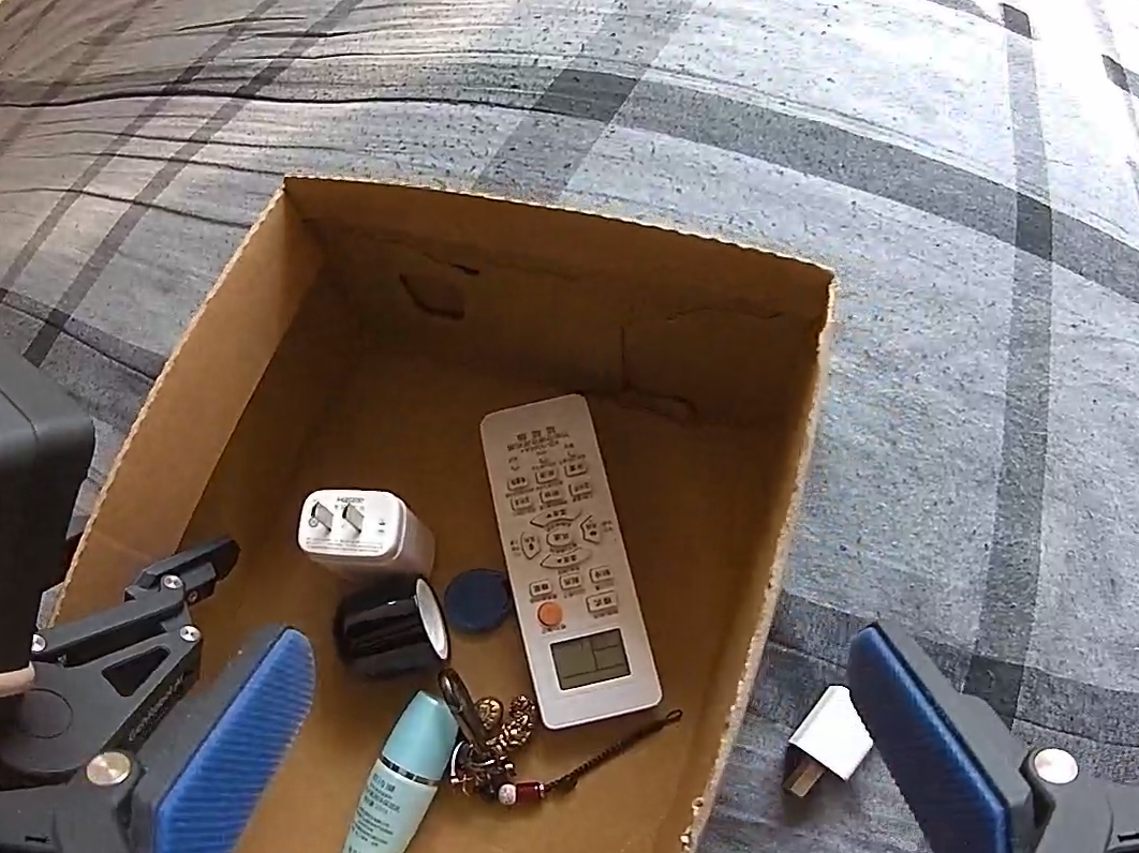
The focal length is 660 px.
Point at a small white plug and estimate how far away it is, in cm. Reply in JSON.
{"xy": [829, 737], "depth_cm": 21.6}
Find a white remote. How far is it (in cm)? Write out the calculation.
Location: (564, 550)
Opposite edges: (523, 404), (606, 718)
Size in the image = sqrt((606 - 523)^2 + (718 - 404)^2) = 325 px
Real size ≈ 13.3 cm
Distance from the camera = focal length * real size / size in the image = 660 * 13.3 / 325 = 27.0 cm
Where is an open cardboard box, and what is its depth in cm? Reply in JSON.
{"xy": [802, 443], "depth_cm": 16.7}
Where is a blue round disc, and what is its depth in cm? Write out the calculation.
Location: (478, 600)
Opposite edges: (472, 569), (481, 634)
Size in the image = sqrt((481 - 472)^2 + (634 - 569)^2) = 66 px
Real size ≈ 2.7 cm
Distance from the camera = focal length * real size / size in the image = 660 * 2.7 / 66 = 27.0 cm
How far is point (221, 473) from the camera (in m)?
0.237
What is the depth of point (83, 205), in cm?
42.3
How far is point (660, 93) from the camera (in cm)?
39.7
